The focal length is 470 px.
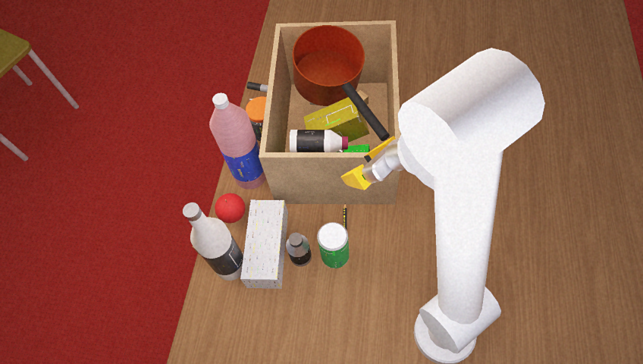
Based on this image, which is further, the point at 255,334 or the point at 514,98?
the point at 255,334

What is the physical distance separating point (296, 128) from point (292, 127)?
0.046 feet

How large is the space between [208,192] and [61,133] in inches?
37.03

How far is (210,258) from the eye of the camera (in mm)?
969

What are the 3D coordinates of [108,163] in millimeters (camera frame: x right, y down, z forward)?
(-1088, -95, 2401)

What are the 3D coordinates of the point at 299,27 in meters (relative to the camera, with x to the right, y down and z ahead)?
(-0.056, -0.389, 1.183)

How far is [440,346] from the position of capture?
0.95 metres

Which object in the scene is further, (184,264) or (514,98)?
(184,264)

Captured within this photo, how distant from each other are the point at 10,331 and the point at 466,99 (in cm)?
227.2

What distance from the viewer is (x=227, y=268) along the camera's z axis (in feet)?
3.39

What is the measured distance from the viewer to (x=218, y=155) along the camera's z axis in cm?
237.3

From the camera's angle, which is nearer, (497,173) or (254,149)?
(497,173)

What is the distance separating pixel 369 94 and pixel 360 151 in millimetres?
253

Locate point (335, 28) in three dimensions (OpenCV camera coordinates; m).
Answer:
(0.034, -0.369, 1.129)

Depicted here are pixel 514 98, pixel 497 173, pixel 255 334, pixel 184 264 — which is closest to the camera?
pixel 514 98

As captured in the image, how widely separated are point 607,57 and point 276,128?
97.3 cm

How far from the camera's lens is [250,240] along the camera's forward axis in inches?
42.04

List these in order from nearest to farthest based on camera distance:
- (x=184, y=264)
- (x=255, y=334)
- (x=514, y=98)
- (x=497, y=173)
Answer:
(x=514, y=98), (x=497, y=173), (x=255, y=334), (x=184, y=264)

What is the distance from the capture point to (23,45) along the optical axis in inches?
86.83

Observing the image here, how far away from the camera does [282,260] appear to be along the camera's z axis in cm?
108.9

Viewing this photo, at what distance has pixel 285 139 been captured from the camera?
1266 millimetres

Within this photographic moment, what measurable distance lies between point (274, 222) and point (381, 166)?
16.39 inches

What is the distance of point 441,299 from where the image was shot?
0.76 meters
